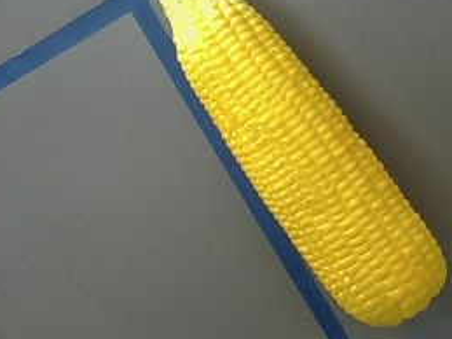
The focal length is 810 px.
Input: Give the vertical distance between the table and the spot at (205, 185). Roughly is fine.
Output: 0 millimetres
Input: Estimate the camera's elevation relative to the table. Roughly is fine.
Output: 343 millimetres
